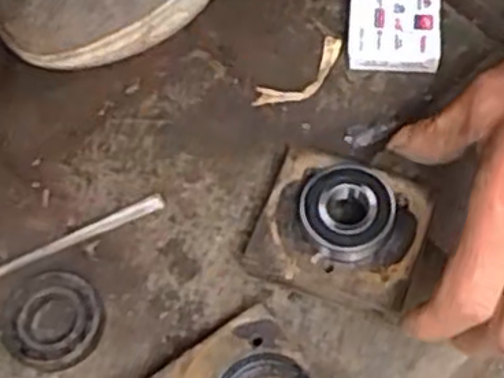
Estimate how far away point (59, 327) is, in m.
0.400
